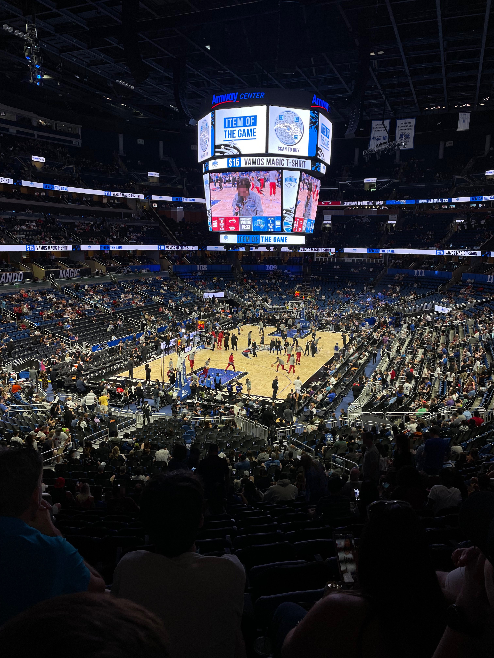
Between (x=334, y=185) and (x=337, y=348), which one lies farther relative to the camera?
(x=334, y=185)

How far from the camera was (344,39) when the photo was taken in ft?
77.8

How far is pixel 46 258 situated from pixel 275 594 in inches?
1739

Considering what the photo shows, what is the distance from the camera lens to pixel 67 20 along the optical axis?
79.9 feet

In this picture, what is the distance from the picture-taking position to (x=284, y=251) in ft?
192

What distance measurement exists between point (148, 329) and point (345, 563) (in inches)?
1283

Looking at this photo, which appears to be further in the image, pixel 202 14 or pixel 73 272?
pixel 73 272

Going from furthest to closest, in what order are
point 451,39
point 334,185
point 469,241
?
point 334,185 → point 469,241 → point 451,39

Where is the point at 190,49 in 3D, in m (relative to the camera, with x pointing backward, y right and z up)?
(-28.67, -3.73, 18.44)

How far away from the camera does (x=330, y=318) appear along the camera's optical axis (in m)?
41.2

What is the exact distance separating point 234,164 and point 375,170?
133 feet

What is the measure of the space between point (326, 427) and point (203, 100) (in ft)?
118

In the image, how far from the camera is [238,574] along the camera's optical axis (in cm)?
190

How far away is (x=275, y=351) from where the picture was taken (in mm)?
31094

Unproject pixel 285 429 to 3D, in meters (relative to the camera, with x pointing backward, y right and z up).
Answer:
(-16.11, 1.44, -3.74)

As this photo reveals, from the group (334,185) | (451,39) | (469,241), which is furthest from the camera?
(334,185)

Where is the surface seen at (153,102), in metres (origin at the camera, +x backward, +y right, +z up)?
(-42.59, -9.17, 22.22)

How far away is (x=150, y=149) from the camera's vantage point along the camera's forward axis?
56938 mm

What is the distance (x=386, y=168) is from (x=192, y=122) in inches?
1388

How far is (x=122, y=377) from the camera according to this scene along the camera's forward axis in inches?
993

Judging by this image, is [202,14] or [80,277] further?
[80,277]

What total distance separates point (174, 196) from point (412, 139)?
29083 mm

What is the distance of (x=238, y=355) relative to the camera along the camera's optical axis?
1199 inches
